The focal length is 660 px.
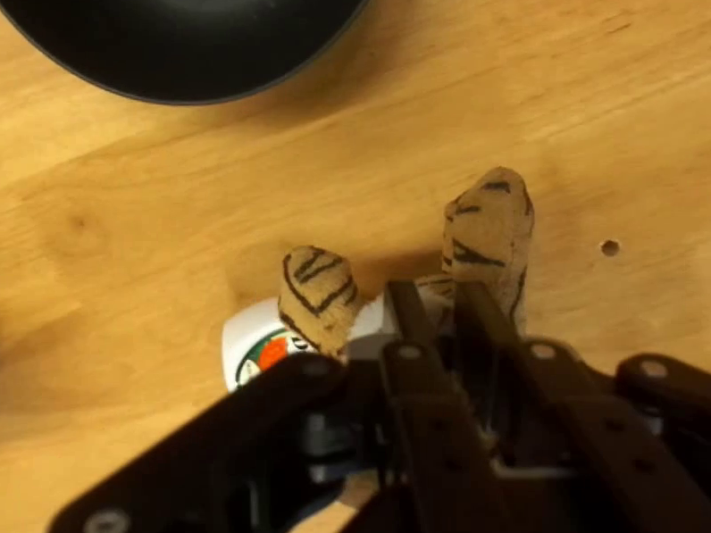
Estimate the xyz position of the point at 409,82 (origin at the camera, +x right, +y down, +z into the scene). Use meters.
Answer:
(0.026, -0.091, 0.324)

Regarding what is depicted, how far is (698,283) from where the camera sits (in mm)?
367

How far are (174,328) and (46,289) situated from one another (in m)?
0.073

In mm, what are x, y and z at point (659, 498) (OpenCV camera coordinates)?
(37, 29, 84)

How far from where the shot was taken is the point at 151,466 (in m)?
0.093

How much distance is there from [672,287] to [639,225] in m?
0.042

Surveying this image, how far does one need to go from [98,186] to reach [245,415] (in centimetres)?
26.5

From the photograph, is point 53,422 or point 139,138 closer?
point 139,138

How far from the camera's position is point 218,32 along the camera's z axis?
303 millimetres

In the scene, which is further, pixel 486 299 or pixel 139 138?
pixel 139 138

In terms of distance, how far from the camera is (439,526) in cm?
7.6

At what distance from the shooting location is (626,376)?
12.7cm

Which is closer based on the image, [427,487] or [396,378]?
[427,487]

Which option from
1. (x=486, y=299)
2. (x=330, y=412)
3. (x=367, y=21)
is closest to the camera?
(x=330, y=412)

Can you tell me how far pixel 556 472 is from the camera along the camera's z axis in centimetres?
10.2

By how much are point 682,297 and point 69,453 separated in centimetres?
36.4

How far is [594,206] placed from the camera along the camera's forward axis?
0.350 metres

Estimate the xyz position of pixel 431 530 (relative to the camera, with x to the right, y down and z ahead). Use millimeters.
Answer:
(9, 30, 75)

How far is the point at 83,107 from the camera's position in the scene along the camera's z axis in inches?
12.63

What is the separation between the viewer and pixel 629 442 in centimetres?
9.7

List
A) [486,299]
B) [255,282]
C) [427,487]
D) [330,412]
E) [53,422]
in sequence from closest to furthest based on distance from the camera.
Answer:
[427,487]
[330,412]
[486,299]
[255,282]
[53,422]

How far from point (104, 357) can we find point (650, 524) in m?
0.340

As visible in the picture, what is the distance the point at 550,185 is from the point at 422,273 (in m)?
0.080
